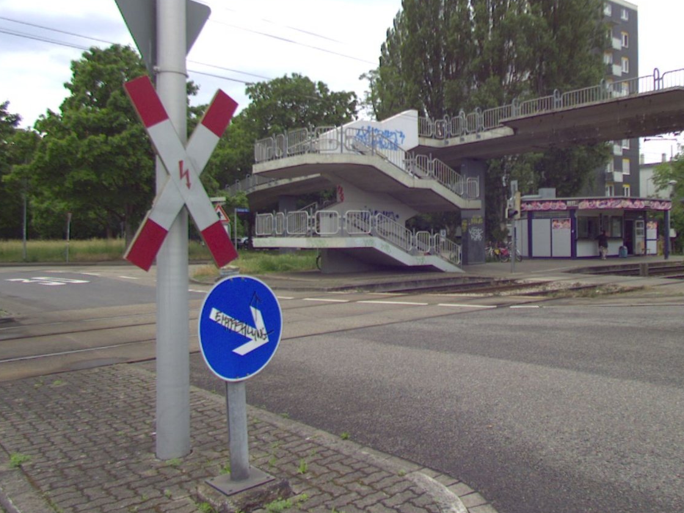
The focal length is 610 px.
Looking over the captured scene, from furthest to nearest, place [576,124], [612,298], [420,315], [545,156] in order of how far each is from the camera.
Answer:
[545,156] > [576,124] > [612,298] > [420,315]

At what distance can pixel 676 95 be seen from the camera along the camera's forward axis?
1896 cm

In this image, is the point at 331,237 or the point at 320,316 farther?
the point at 331,237

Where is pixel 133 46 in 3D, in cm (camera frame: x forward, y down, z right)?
(398, -130, -132)

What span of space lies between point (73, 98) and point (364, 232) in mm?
25154

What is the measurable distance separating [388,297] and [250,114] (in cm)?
4164

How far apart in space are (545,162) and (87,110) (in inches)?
1575

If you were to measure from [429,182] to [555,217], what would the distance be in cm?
1138

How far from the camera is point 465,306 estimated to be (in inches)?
464

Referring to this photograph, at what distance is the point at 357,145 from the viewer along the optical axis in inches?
973

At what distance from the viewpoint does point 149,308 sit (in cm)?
1200

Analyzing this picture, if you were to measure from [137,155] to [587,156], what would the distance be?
37666mm

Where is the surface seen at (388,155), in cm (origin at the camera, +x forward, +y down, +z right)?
(2552, -415, 199)

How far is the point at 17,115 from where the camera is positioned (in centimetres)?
4152

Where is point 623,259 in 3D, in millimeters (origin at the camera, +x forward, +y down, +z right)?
(29112, 183, 14041)

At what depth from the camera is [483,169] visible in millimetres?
28873

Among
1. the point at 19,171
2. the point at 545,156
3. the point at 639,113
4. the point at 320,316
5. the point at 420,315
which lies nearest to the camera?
the point at 420,315

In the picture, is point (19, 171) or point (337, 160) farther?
point (19, 171)

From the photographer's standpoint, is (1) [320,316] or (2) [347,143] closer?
(1) [320,316]

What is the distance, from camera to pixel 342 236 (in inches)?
829

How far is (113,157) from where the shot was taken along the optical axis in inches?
1534

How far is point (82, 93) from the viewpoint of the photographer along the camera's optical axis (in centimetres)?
3852

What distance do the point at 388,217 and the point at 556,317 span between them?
16.5 meters
